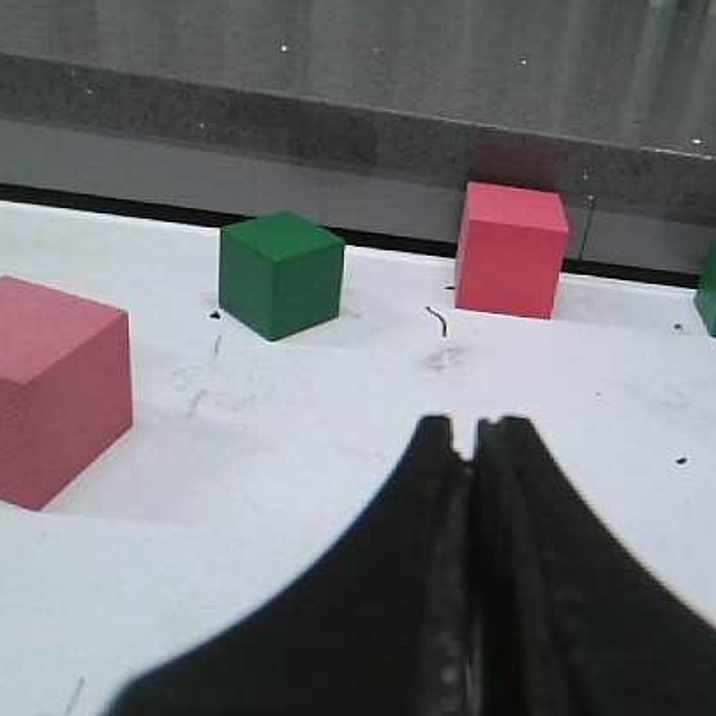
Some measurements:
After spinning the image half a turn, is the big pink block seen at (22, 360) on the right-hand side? yes
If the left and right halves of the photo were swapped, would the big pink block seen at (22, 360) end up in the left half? no
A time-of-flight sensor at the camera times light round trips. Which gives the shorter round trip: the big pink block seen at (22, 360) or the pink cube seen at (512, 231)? the big pink block
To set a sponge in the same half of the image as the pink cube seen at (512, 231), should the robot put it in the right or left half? right
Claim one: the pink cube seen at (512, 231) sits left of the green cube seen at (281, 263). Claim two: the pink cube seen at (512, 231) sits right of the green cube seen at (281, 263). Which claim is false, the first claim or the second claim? the first claim
